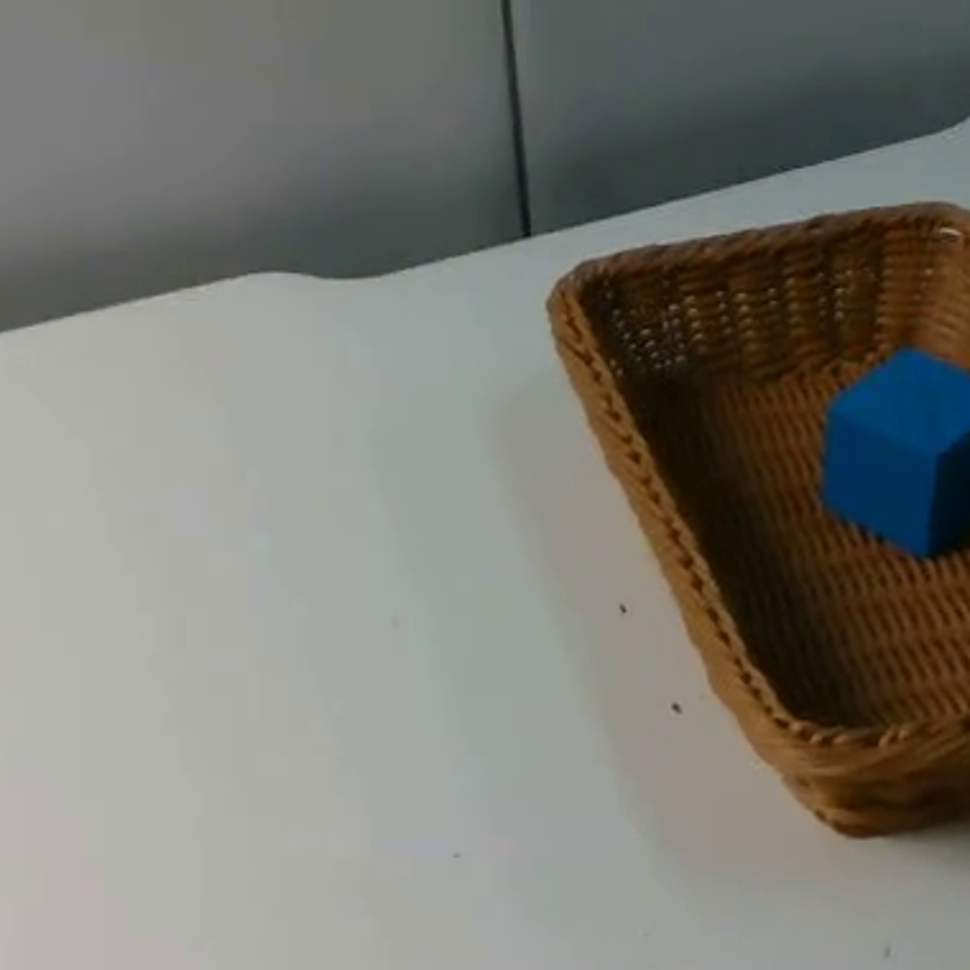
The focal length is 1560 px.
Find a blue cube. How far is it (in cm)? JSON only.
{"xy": [917, 435], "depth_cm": 55.1}
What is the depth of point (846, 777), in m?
0.451
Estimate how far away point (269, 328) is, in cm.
73.1
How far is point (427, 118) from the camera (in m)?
0.785
